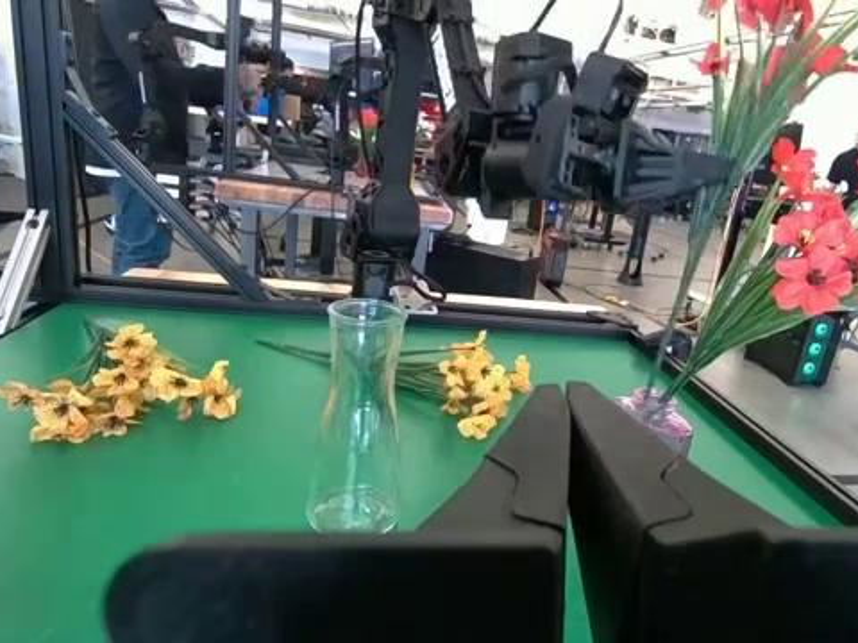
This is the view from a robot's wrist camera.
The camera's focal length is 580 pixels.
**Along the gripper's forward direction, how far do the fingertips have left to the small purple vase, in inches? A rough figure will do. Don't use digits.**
eleven inches

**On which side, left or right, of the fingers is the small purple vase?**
right

